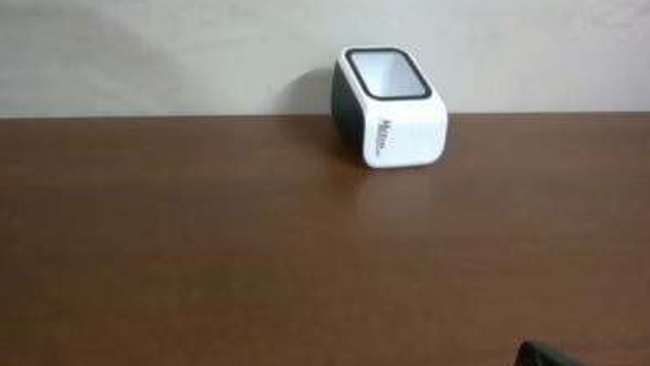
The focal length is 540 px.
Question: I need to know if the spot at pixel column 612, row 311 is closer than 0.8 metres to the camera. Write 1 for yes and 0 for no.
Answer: 1

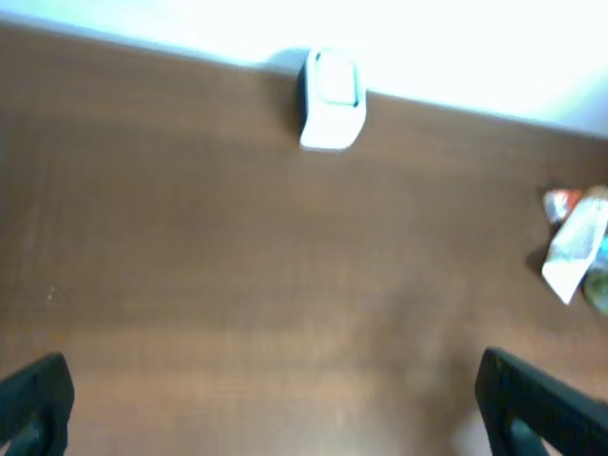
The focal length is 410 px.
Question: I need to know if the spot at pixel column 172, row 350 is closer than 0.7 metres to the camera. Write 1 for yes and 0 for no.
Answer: 1

